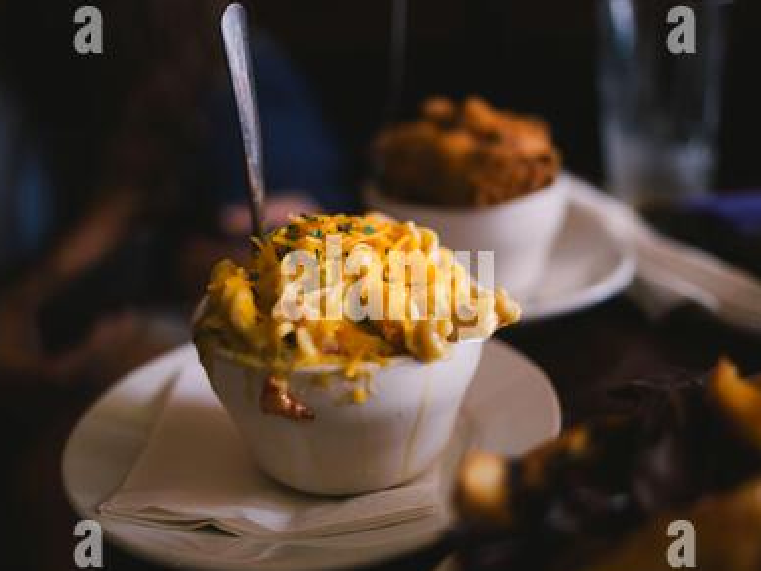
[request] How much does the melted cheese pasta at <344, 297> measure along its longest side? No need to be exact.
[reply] Somewhere around 11 cm.
